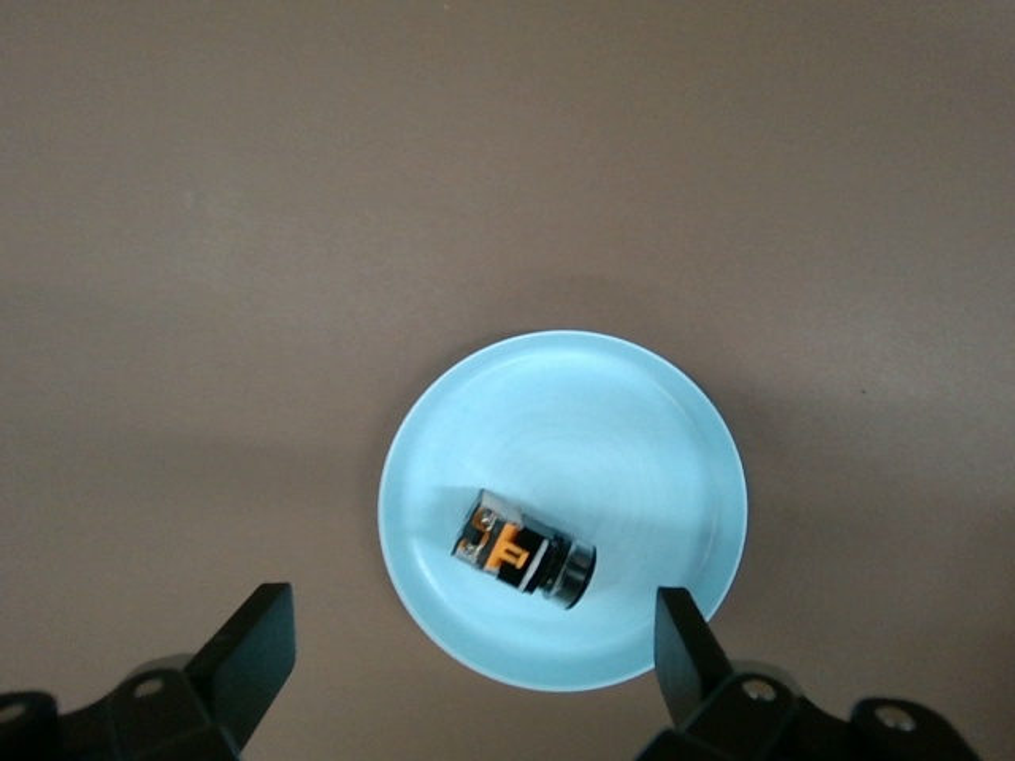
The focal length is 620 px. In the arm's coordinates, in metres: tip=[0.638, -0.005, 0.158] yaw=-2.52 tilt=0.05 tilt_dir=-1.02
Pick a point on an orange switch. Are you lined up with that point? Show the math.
Orange switch: pixel (519, 554)
Where the gripper would land: (491, 503)
Error right in the image ~ 0.013 m
Error up in the image ~ -0.022 m
Image right, in the arm's axes = (cos(yaw), sin(yaw)) = (cos(-2.52), sin(-2.52)) = (-0.813, -0.582)
Image up, in the arm's axes = (-sin(yaw), cos(yaw)) = (0.582, -0.813)
Move = error right * image right + error up * image up = 0.013 * (-0.813, -0.582) + (-0.022) * (0.582, -0.813) = (-0.023, 0.010) m
New position = tip + move = (0.638, -0.005) + (-0.023, 0.010) = (0.615, 0.005) m
Distance to move = sqrt((-0.023)**2 + 0.010**2) = 0.025 m
Lined up (within 0.02 m)? 0.025 >= 0.02, so no
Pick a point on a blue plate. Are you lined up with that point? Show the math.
Blue plate: pixel (635, 430)
Where the gripper would land: (491, 503)
Error right in the image ~ 0.075 m
Error up in the image ~ 0.033 m
Image right, in the arm's axes = (cos(yaw), sin(yaw)) = (cos(-2.52), sin(-2.52)) = (-0.813, -0.582)
Image up, in the arm's axes = (-sin(yaw), cos(yaw)) = (0.582, -0.813)
Move = error right * image right + error up * image up = 0.075 * (-0.813, -0.582) + 0.033 * (0.582, -0.813) = (-0.042, -0.070) m
New position = tip + move = (0.638, -0.005) + (-0.042, -0.070) = (0.596, -0.075) m
Distance to move = sqrt((-0.042)**2 + (-0.070)**2) = 0.082 m
Lined up (within 0.02 m)? 0.082 >= 0.02, so no
